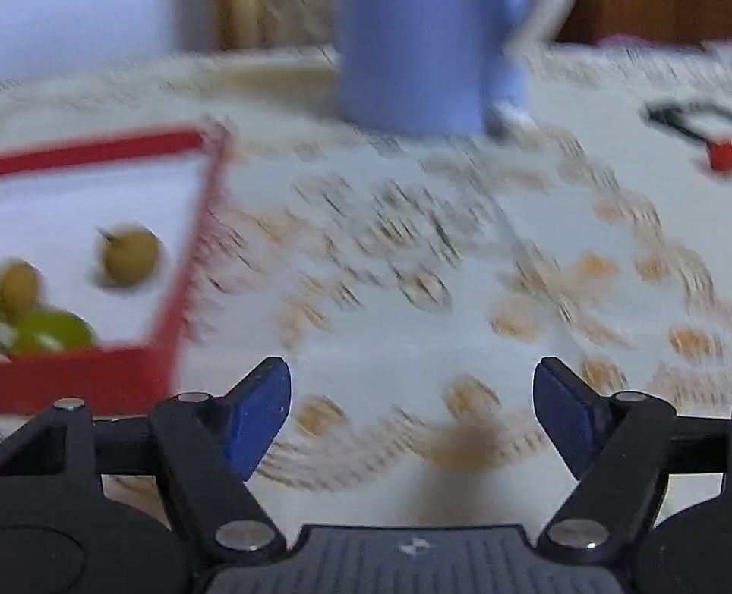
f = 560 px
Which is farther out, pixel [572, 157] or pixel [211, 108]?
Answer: pixel [211, 108]
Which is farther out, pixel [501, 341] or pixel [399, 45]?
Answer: pixel [399, 45]
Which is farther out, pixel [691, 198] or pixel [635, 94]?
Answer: pixel [635, 94]
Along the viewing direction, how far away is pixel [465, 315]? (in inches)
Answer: 9.0 in
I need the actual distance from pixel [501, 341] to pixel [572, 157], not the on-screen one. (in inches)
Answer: 7.5 in
